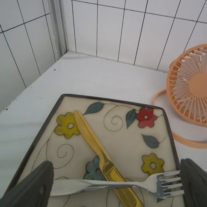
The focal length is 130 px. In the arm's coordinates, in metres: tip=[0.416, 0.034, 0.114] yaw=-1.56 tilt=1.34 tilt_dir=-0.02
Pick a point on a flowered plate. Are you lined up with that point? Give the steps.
Flowered plate: at (167, 132)
Where the gripper would land if lowered vertically: (101, 198)
Offset right in the picture ≈ 0.116 m
Offset up in the picture ≈ 0.093 m
Picture right, in the arm's axes = (cos(yaw), sin(yaw)) = (cos(-1.56), sin(-1.56)) = (0.011, -1.000)
Picture up, in the arm's axes = (-sin(yaw), cos(yaw)) = (1.000, 0.011)
Move = offset right × picture right + offset up × picture up = 0.116 × (0.011, -1.000) + 0.093 × (1.000, 0.011) = (0.094, -0.115) m
Goal = tip + move = (0.416, 0.034) + (0.094, -0.115) = (0.510, -0.081) m
Length of the move = √(0.094² + (-0.115)²) = 0.149 m
Lined up (within 0.02 m)? 0.149 ≥ 0.02, so no
